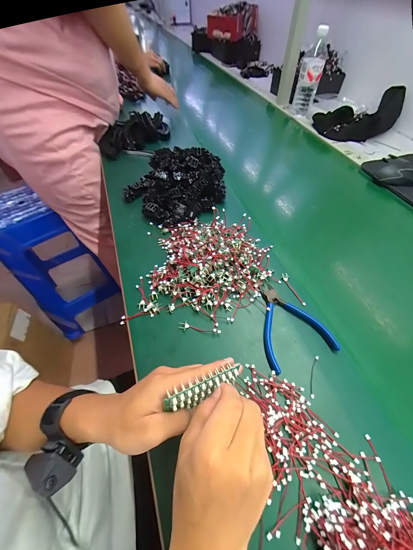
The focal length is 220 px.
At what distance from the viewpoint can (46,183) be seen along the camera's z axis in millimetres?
667

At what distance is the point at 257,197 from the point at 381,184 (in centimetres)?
86.0

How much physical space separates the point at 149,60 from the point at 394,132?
47.90 inches

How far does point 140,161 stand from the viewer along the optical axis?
0.69m

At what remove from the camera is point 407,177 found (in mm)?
572

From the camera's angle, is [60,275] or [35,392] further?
[60,275]

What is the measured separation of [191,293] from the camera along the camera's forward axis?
37.6cm

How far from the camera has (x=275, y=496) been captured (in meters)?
0.23

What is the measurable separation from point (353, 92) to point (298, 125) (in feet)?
1.30

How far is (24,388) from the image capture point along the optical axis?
30.0 cm

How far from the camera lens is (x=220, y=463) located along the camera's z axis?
0.15m

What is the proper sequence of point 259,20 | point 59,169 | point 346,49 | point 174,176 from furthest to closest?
point 259,20 > point 346,49 > point 59,169 > point 174,176

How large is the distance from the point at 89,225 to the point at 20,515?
2.308 feet

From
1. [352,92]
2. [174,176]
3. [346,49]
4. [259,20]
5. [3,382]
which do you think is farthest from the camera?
[259,20]

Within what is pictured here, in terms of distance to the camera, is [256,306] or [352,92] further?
[352,92]

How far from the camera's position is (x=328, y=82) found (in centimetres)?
96.8

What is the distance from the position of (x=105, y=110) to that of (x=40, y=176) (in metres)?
0.27

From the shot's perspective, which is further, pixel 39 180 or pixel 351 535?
pixel 39 180

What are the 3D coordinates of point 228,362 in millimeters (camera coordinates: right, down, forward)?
(24, 96, 238)

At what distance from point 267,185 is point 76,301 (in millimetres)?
1161

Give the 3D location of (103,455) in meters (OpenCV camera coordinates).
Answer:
(-0.173, 0.306, 0.369)

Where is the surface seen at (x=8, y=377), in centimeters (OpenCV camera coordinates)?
(-25.9, 13.6, 29.6)

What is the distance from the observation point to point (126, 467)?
0.36 meters
